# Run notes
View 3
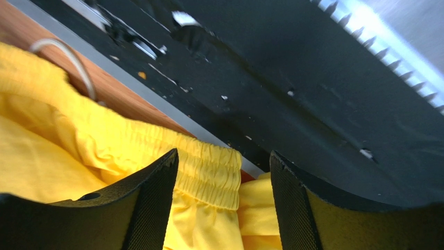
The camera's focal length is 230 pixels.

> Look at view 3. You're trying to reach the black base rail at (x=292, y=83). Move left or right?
right
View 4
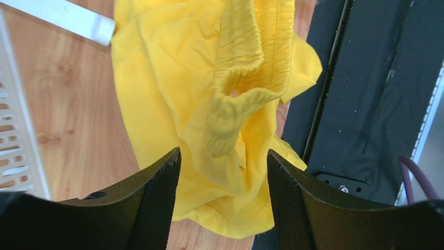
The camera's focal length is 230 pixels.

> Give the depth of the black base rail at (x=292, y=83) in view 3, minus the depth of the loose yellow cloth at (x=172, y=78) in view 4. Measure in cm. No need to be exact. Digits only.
-4
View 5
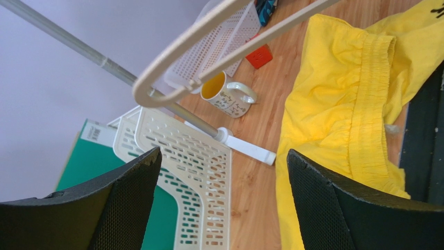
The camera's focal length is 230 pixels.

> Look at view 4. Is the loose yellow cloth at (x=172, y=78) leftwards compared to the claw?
Yes.
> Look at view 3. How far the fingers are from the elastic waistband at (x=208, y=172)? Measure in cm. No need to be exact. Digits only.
4
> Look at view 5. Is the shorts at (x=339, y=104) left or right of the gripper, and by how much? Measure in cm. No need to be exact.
22 to the right
